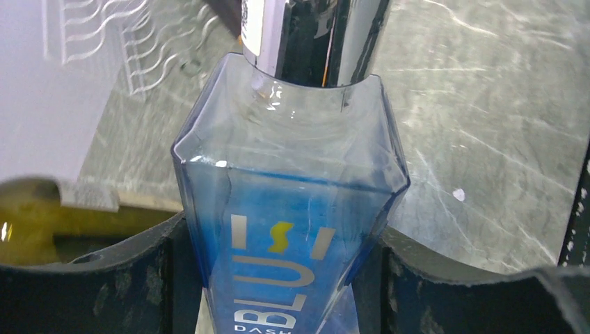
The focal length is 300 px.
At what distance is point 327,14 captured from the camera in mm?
67

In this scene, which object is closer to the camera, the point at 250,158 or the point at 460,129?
the point at 250,158

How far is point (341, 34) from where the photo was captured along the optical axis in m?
0.070

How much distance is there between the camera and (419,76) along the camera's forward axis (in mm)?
296

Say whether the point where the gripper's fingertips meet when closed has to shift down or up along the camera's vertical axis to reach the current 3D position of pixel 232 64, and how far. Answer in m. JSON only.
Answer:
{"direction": "up", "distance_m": 0.049}

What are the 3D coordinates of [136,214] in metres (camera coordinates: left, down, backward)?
(0.148, 0.043, -0.281)

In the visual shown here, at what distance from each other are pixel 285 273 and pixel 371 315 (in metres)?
0.032

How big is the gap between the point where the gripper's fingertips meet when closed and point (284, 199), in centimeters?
7.2

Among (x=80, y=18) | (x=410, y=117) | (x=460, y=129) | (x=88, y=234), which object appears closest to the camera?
(x=88, y=234)

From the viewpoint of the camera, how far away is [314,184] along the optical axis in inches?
2.92

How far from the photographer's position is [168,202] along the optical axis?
330 millimetres

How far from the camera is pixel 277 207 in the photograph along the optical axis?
0.262 ft

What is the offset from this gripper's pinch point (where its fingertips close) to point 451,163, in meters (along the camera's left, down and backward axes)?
(-0.145, -0.023, -0.115)

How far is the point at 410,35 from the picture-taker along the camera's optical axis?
30.9 cm

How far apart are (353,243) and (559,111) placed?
249 mm

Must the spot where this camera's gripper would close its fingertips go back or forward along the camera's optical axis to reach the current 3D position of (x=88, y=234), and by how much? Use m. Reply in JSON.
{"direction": "forward", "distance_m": 0.095}

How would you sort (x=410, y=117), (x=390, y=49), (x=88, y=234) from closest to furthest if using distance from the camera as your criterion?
1. (x=88, y=234)
2. (x=410, y=117)
3. (x=390, y=49)

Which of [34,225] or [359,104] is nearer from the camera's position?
[359,104]

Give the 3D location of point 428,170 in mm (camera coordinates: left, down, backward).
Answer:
(-122, 1, -272)

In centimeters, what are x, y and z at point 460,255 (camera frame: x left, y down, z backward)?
(-13.7, 7.1, -24.5)

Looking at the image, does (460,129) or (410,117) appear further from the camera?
(410,117)

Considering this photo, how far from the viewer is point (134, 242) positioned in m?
0.089

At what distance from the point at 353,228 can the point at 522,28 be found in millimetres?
290

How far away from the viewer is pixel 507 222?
234 millimetres

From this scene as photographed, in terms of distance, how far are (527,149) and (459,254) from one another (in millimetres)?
101

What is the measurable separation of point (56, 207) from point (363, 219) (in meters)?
0.249

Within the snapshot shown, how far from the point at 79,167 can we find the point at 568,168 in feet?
2.337
